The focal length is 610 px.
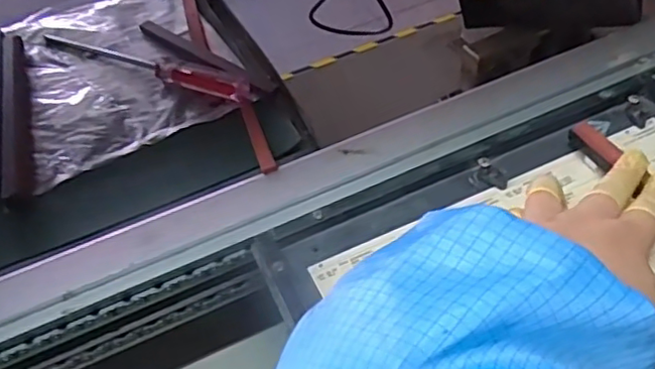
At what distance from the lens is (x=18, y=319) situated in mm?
353

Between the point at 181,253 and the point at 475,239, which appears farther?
the point at 181,253

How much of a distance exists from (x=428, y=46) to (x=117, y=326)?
1.450 feet

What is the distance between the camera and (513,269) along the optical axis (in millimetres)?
203

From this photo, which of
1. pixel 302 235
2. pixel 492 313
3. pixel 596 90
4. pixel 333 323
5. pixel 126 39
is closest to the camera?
pixel 492 313

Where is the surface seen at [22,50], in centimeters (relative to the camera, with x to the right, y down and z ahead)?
(-26.7, -11.7, 53.8)

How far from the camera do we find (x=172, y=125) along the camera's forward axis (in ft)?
1.498

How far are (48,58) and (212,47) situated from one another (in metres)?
0.142

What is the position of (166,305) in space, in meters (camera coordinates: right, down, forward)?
(-0.100, 0.075, 0.381)

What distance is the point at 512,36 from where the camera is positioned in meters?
0.581

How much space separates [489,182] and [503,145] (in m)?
0.033

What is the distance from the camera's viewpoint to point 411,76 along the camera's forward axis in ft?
2.159

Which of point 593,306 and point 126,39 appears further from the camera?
point 126,39

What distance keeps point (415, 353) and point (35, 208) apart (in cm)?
33.1

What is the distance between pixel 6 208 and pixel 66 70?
147mm

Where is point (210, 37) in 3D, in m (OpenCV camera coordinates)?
(-0.101, -0.126, 0.529)

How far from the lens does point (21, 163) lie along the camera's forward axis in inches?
17.37

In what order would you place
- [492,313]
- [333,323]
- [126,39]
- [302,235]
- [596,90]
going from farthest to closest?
[126,39] → [596,90] → [302,235] → [333,323] → [492,313]

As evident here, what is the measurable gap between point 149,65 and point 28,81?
10.1cm

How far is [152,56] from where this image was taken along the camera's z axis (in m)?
0.515

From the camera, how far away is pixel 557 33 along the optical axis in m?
0.593

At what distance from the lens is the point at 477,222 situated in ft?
0.720
